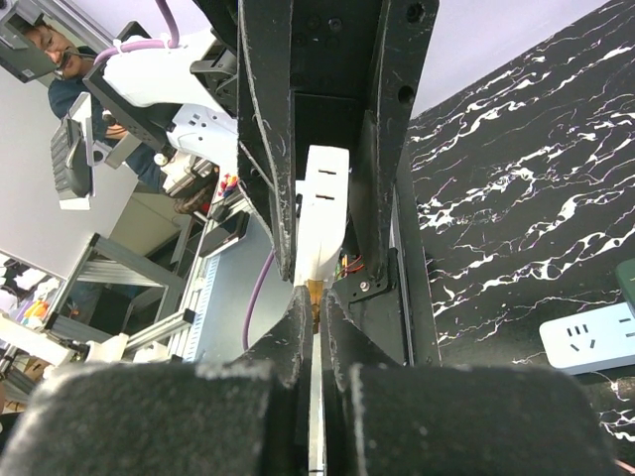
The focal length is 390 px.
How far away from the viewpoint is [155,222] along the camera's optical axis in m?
3.041

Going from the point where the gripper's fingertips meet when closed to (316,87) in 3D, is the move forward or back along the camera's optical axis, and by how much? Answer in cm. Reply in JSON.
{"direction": "forward", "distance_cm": 3.9}

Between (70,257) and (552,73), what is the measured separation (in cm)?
224.1

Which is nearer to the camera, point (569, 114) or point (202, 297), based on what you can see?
point (569, 114)

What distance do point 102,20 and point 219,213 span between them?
486mm

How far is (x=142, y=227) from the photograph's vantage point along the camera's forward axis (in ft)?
9.816

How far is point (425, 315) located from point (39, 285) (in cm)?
254.3

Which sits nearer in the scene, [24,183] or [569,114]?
[569,114]

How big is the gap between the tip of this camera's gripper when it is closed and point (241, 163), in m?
0.090

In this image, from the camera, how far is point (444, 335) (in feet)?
1.464

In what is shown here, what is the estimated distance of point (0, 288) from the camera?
7.535 ft

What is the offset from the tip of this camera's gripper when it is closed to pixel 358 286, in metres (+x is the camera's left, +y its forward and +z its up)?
(-0.056, 0.418, -0.045)

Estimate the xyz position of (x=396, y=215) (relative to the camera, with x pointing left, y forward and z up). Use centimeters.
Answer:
(-11.6, 60.2, 4.1)

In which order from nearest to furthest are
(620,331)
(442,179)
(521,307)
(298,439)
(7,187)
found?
(298,439) < (620,331) < (521,307) < (442,179) < (7,187)

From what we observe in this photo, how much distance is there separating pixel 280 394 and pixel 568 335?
37.5 centimetres

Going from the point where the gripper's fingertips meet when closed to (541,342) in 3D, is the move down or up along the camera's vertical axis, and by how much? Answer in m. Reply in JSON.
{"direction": "down", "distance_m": 0.078}

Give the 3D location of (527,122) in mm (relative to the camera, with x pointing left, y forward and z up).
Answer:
(-282, 528, 164)

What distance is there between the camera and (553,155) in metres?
0.474

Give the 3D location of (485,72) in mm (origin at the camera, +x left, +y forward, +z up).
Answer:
(-275, 646, 284)

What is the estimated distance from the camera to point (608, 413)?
1.029 ft

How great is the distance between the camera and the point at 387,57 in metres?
0.163

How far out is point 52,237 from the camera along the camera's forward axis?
198.3 cm

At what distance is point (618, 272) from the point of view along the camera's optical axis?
325 mm

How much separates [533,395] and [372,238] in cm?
13.7

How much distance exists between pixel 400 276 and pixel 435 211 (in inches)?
4.22

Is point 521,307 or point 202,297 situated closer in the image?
point 521,307

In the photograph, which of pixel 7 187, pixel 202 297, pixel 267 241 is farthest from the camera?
pixel 7 187
